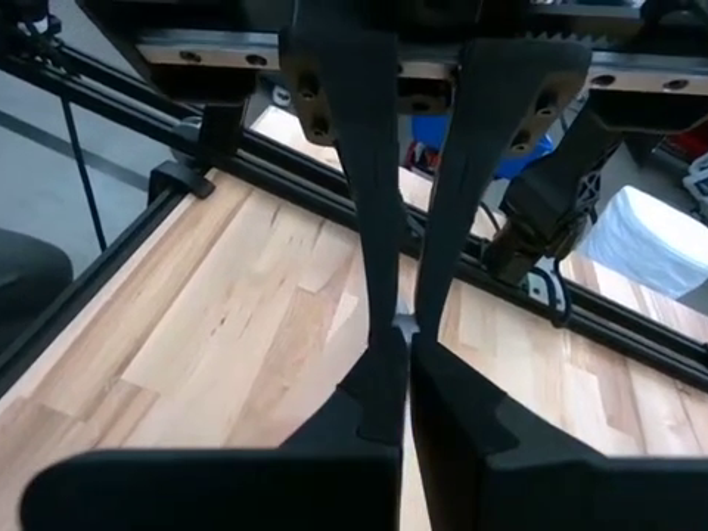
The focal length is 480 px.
(1) what is distance of pixel 434,42 to the camera
Report lengths in centimeters. Leave out the unit.
Solution: 12.9
(2) Which is farther out, pixel 373,216 or pixel 654,186?
Solution: pixel 654,186
(3) In this picture, how far from the camera is pixel 0,497, in centimeters? Leave out the unit.
Solution: 27.0
(4) Camera distance of pixel 108,307, in centimeters? Leave out the unit.
Solution: 37.4
(5) how much farther is pixel 657,248 compared to pixel 186,410
Report lengths in centimeters. Leave out the unit.
Solution: 126.1
